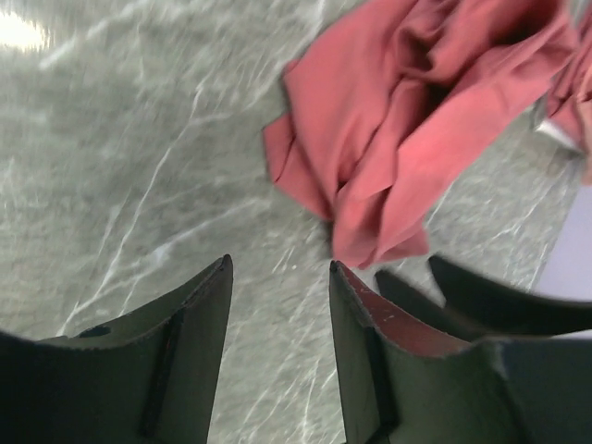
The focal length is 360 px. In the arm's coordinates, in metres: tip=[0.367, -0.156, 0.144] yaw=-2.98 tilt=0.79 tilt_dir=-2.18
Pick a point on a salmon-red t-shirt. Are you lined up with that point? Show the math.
Salmon-red t-shirt: pixel (407, 120)
Spot straight below the gripper: (179, 195)
Error right in the image ≈ 0.154 m
Error up in the image ≈ 0.050 m
Image right, in the arm's axes = (cos(yaw), sin(yaw)) = (cos(-2.98), sin(-2.98)) = (-0.987, -0.161)
Image up, in the arm's axes = (-sin(yaw), cos(yaw)) = (0.161, -0.987)
Move = error right · image right + error up · image up = 0.154 · (-0.987, -0.161) + 0.050 · (0.161, -0.987) = (-0.144, -0.074) m
Goal = tip + move = (0.367, -0.156) + (-0.144, -0.074) = (0.223, -0.230) m
Length of the move = √((-0.144)² + (-0.074)²) = 0.162 m
Lined up (within 0.02 m)? 0.162 ≥ 0.02, so no
